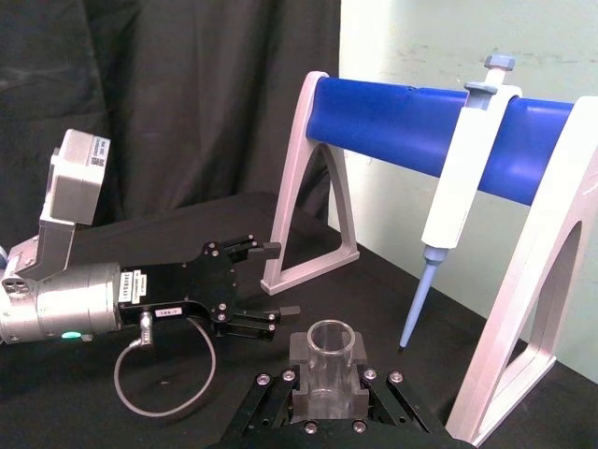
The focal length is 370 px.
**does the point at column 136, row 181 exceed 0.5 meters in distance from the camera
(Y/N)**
Y.

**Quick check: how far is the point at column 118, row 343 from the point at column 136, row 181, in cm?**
About 42.1 centimeters.

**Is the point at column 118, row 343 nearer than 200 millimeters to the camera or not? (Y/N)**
N.

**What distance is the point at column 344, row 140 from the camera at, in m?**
About 0.388 meters.

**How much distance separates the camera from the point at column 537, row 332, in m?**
About 0.366 meters.

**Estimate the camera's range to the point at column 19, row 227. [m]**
About 0.648 meters.

